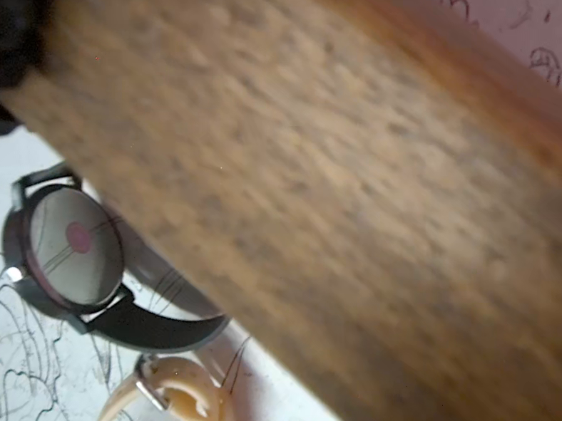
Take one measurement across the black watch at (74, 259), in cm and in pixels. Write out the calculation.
Real size ~ 6.1 cm
Endpoints: (13, 202), (173, 352)
Apparent size = sqrt((173 - 13)**2 + (352 - 202)**2) = 219 px
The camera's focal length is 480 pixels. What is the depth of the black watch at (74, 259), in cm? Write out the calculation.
Distance = focal length * real size / apparent size = 480 * 6.1 / 219 = 13.4 cm
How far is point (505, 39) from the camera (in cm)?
12.6
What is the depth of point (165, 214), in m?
0.068
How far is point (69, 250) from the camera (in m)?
0.149
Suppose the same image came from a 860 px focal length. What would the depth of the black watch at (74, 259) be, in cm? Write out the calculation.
Distance = focal length * real size / apparent size = 860 * 6.1 / 219 = 24.0 cm
